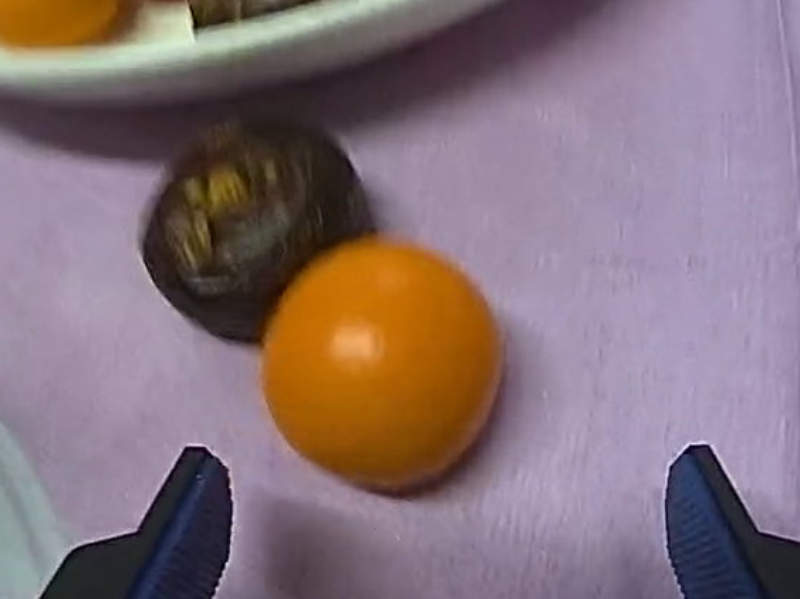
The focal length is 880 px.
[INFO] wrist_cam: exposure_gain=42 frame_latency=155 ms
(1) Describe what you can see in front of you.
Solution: A smooth orange ball-like object and a dark brown roundish object with yellowish marks sit touching each other on a light purple cloth. Behind them is the edge of a pale dish holding more items, including something orange. The two tips of your gripper, dark with blue ridged pads, show at the bottom of the view.
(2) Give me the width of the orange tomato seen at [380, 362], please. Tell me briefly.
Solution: The orange tomato seen at [380, 362]: about 37 mm.
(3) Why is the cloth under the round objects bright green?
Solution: It isn't green; it's pale purple.
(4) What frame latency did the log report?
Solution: 155 ms
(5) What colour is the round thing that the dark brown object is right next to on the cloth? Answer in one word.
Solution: Orange
